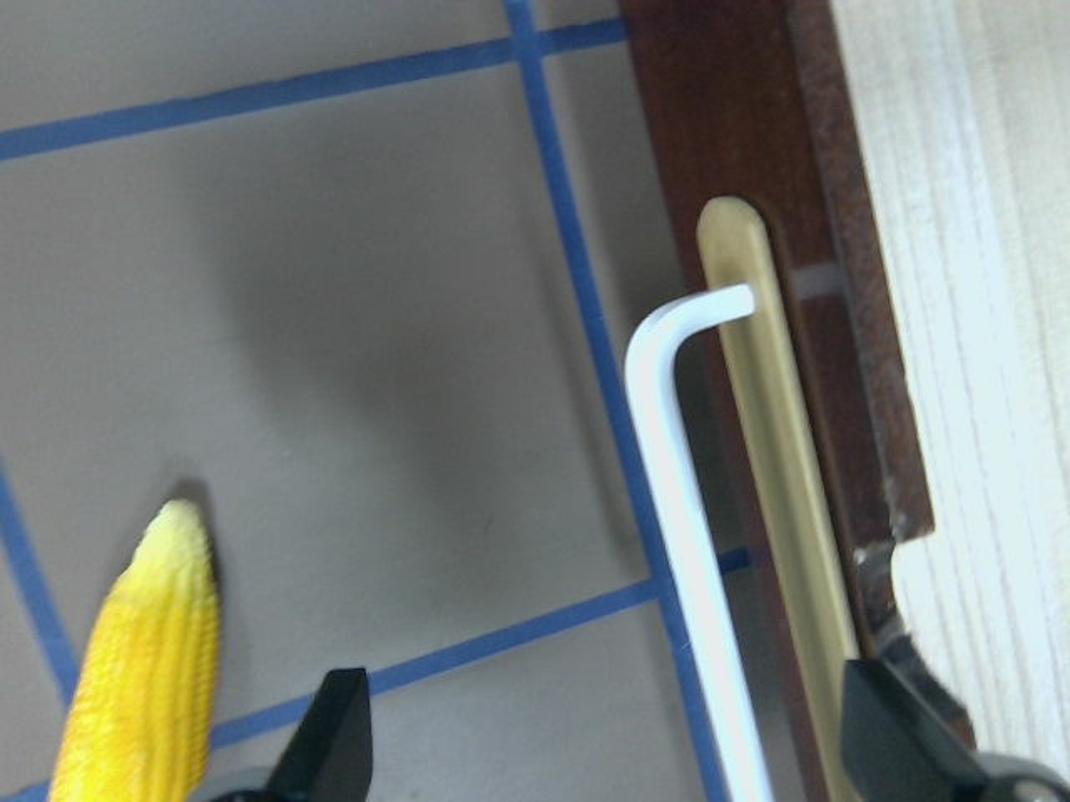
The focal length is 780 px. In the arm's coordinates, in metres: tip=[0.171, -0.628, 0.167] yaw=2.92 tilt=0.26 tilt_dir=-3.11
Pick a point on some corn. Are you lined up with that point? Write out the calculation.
Corn: pixel (136, 736)
Spot straight below the gripper: (471, 521)
Gap right in the picture ≈ -0.124 m
Gap up in the picture ≈ -0.058 m
Picture right, in the arm's axes = (cos(yaw), sin(yaw)) = (cos(2.92), sin(2.92)) = (-0.976, 0.220)
Picture up, in the arm's axes = (-sin(yaw), cos(yaw)) = (-0.220, -0.976)
Move = gap right × picture right + gap up × picture up = -0.124 × (-0.976, 0.220) + (-0.058) × (-0.220, -0.976) = (0.134, 0.029) m
New position = tip + move = (0.171, -0.628) + (0.134, 0.029) = (0.305, -0.599) m
Length of the move = √(0.134² + 0.029²) = 0.137 m
Lined up (within 0.02 m)? 0.137 ≥ 0.02, so no
